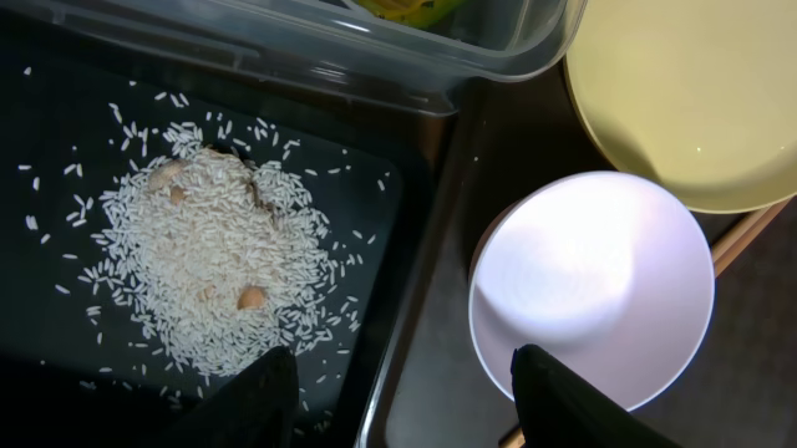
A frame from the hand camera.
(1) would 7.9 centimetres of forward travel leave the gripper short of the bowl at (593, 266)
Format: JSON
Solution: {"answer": true}
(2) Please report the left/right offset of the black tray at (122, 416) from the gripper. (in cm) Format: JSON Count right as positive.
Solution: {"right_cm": -15.1}
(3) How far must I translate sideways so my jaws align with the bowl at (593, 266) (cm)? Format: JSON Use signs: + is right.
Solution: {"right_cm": 11.0}
